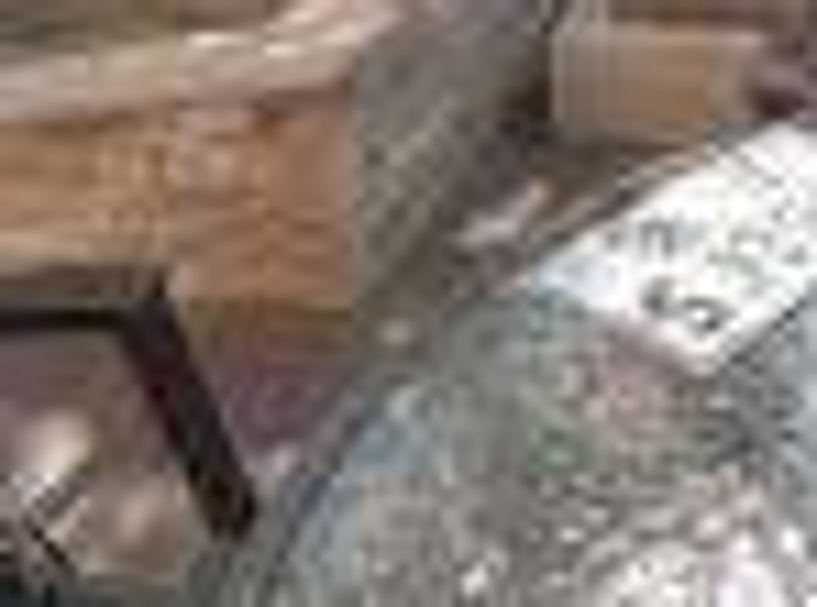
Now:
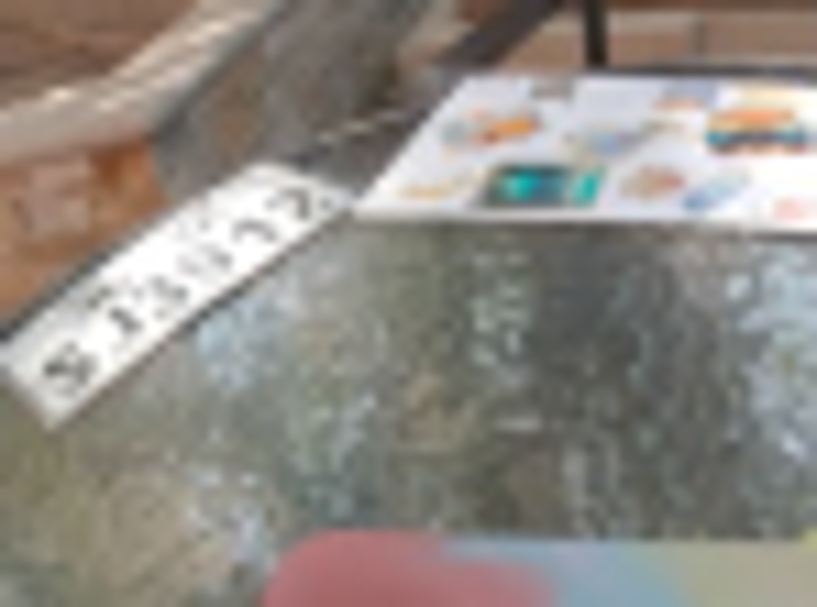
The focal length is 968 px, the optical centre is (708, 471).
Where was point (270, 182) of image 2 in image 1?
[815, 151]
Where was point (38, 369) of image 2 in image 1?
[627, 302]
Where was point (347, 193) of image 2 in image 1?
out of view
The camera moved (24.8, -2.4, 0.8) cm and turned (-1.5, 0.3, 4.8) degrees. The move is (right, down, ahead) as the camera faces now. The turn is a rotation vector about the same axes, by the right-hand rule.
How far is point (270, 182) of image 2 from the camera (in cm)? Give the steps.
Same point in image 1: (815, 151)
Lens distortion: too large to triangulate
Depth by eye ≈ 42.5 cm
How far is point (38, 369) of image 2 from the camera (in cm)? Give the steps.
Same point in image 1: (627, 302)
Lens distortion: too large to triangulate
Depth by eye ≈ 33.7 cm
